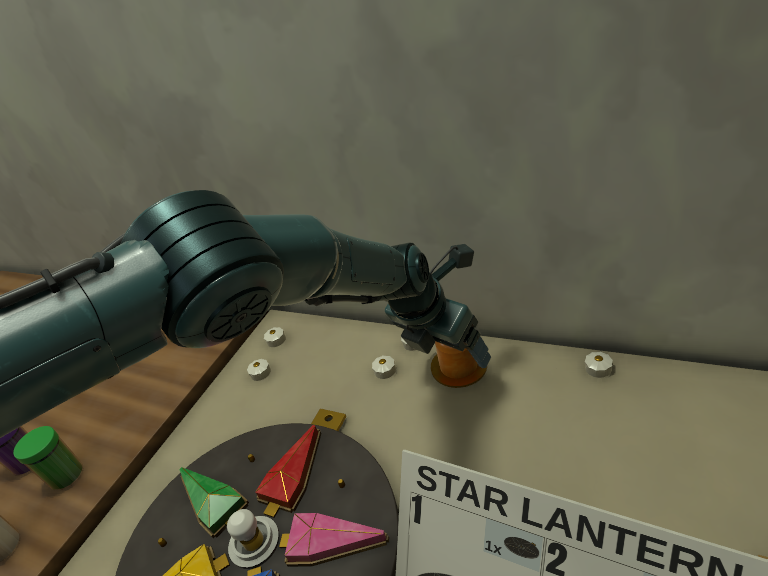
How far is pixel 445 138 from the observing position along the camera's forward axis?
2.233 feet

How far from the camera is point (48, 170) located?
3.443 feet

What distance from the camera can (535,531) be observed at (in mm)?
362

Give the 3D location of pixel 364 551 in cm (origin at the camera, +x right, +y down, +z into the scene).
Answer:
(-2.2, 29.8, 61.0)

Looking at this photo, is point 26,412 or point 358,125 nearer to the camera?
point 26,412

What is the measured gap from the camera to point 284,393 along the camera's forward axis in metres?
0.85

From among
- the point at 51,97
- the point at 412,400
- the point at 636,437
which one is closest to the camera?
the point at 636,437

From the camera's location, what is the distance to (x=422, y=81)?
2.115 feet

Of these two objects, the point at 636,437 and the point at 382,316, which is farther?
the point at 382,316

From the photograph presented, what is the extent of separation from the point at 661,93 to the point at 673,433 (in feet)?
1.31

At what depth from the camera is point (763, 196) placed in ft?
1.90

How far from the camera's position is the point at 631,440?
2.178 feet

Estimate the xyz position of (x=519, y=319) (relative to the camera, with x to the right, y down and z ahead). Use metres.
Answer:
(0.208, 0.048, 0.826)

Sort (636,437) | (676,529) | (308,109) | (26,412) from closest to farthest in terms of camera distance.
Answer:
(26,412)
(676,529)
(636,437)
(308,109)

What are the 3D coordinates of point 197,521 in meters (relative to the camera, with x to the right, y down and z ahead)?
(-0.238, 0.298, 0.686)

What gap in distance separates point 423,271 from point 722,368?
0.44m

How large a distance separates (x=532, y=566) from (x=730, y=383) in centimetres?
48.4

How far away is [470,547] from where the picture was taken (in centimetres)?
38.9

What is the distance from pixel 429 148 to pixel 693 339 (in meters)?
0.44

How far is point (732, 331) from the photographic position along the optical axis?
69.8 cm

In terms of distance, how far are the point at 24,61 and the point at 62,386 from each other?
0.83 metres

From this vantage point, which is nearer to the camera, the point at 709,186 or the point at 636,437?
the point at 709,186

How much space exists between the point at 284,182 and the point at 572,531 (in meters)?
0.64
